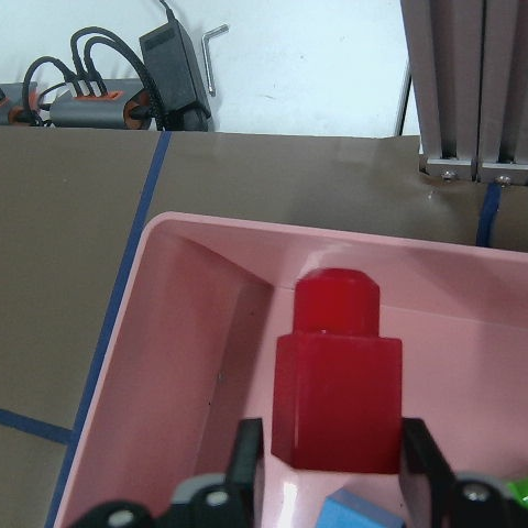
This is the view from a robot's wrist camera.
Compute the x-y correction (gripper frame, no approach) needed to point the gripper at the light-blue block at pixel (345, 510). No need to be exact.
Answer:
Move 1cm right and 8cm down.
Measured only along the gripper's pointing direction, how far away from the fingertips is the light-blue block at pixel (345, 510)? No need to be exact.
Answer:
Estimated 9cm.
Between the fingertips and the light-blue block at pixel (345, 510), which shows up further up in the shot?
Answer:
In the shot, the fingertips appear further up.
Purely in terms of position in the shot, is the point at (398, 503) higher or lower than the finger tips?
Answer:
The point at (398, 503) is lower in the shot.
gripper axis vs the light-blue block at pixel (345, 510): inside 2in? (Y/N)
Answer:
N
